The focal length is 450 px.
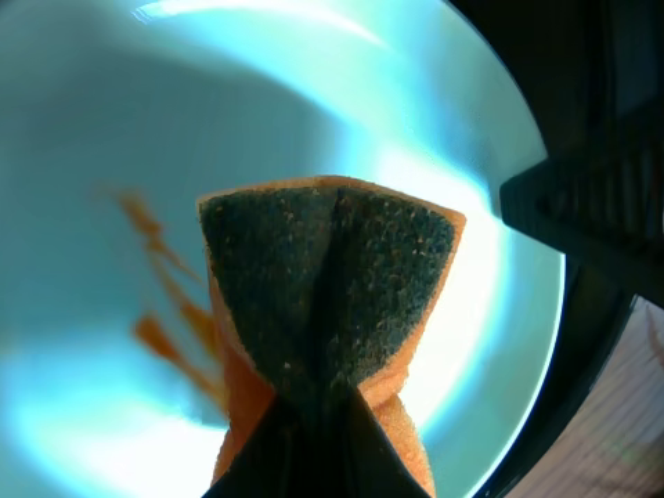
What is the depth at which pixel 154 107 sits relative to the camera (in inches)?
5.00

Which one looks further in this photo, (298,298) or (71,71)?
(71,71)

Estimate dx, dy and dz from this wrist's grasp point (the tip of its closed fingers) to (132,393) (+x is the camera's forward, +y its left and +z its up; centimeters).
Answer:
(3.0, 5.2, -0.7)

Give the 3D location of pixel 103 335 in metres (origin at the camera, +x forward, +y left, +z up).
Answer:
(0.122, 0.064, -0.024)

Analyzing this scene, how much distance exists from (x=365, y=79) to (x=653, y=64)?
157 mm

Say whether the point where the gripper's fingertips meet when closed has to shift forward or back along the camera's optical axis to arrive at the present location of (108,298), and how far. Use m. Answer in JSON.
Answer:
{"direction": "forward", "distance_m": 0.027}

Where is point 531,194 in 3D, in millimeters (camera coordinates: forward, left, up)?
(145, -63, 17)

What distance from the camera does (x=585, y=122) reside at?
20.1cm

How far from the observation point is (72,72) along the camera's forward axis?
0.382ft

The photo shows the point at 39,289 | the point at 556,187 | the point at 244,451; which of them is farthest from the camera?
the point at 556,187

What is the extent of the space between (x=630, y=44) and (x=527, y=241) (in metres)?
0.112

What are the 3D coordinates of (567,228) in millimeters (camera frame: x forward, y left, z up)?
(133, -69, 6)

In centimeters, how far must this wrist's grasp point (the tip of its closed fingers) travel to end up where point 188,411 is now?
5.3

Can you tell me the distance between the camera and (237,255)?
83 millimetres

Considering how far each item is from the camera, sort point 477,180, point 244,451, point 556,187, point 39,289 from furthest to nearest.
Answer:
point 477,180, point 556,187, point 39,289, point 244,451

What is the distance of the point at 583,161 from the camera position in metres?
0.127

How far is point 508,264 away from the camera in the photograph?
18.0 centimetres

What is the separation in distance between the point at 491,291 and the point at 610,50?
12.6cm

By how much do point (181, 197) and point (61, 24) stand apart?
5.4 cm

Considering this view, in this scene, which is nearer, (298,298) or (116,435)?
(298,298)

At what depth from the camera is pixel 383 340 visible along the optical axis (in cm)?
8.2

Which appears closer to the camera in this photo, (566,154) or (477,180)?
(566,154)

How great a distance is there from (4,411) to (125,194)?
0.213ft

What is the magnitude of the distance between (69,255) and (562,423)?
207 mm

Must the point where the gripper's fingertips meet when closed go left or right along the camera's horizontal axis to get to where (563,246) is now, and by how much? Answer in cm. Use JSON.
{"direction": "right", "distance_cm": 7.4}

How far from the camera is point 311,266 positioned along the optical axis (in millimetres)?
83

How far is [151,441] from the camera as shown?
0.127 m
